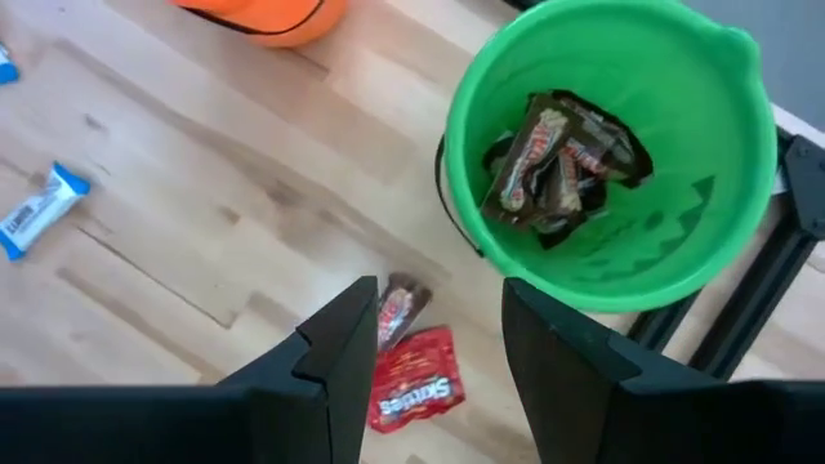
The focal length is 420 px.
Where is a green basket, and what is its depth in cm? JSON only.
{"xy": [696, 129], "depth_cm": 24.8}
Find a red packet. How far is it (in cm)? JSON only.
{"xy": [419, 378], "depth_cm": 33.9}
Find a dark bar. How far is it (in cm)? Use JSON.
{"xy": [396, 307], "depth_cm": 32.6}
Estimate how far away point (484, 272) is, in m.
0.35
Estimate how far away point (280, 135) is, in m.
0.35
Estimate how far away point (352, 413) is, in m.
0.07
